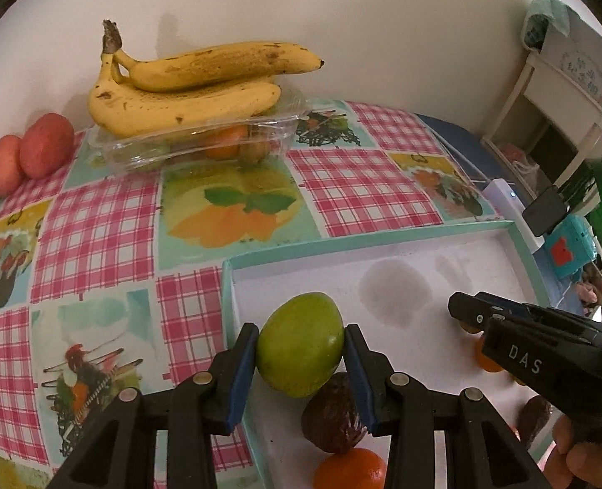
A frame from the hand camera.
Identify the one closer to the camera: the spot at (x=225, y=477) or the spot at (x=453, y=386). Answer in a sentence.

The spot at (x=225, y=477) is nearer.

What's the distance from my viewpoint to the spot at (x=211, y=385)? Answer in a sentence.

It's about 66 mm away.

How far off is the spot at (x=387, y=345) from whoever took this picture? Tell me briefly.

Depth: 148 mm.

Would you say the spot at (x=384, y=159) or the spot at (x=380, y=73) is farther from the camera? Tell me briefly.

The spot at (x=380, y=73).

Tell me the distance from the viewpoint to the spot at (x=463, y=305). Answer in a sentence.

The spot at (x=463, y=305) sits about 145 mm away.

